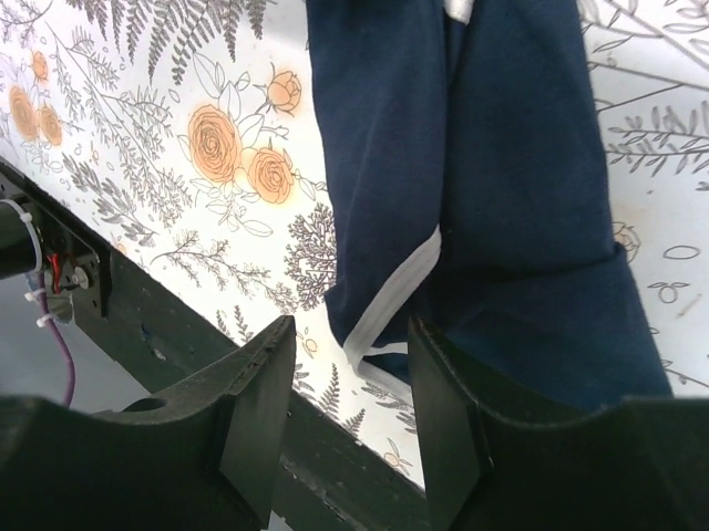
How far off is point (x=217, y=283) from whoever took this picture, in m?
0.262 m.
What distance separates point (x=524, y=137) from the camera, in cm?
13.0 cm.
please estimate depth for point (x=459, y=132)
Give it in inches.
5.5 in.
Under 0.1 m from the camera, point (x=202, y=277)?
No.
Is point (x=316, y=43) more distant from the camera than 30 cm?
No.
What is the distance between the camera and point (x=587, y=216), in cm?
12.7 cm.
